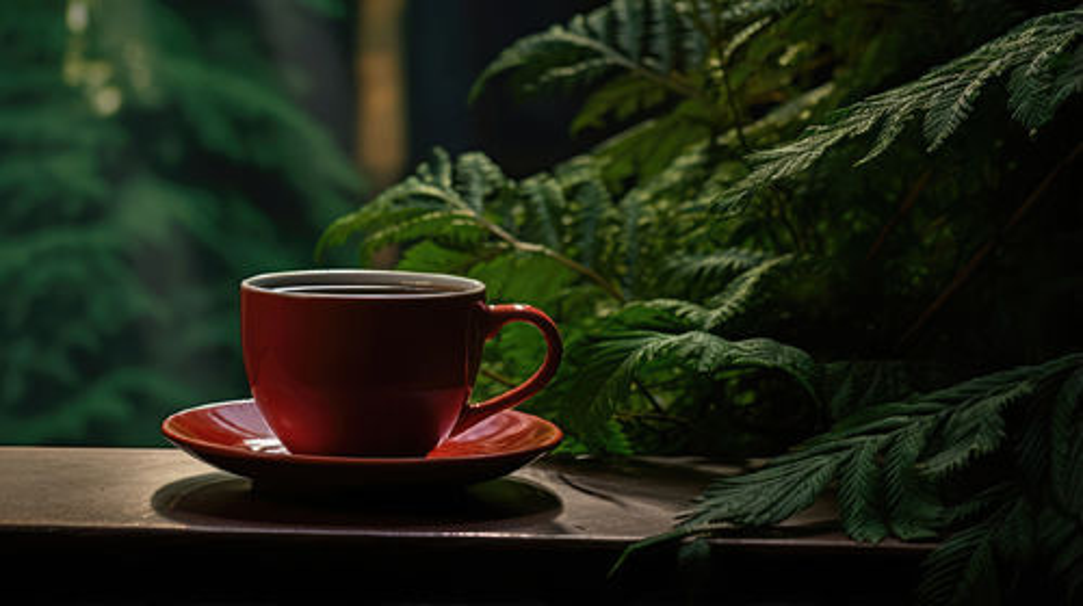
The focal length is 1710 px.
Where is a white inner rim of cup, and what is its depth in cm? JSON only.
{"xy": [364, 280], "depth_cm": 64.5}
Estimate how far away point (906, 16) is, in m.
0.765
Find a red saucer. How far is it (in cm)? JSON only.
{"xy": [310, 470], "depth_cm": 57.8}
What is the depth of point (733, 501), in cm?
57.6
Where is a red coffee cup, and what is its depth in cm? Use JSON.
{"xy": [375, 358], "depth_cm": 59.1}
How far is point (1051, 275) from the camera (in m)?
0.762
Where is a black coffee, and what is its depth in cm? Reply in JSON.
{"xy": [364, 288], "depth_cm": 64.0}
